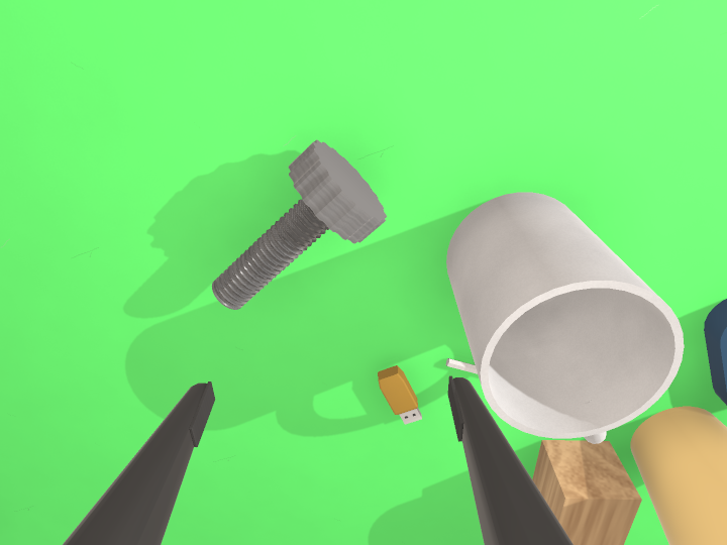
The distance between the lens and the mug located at (566, 337) is 245 millimeters.
The cube located at (587, 491) lies at a distance from the USB stick located at (399, 394) of about 126 millimeters.
The estimated depth of the cup located at (686, 473) from the camera is 273 millimeters.
The Euclidean distance from the mug located at (566, 337) to the cup located at (686, 473) measures 115 millimeters.
In camera coordinates, the USB stick located at (399, 394) has a depth of 298 millimeters.
Point (459, 157) has a depth from the camera of 240 millimeters.
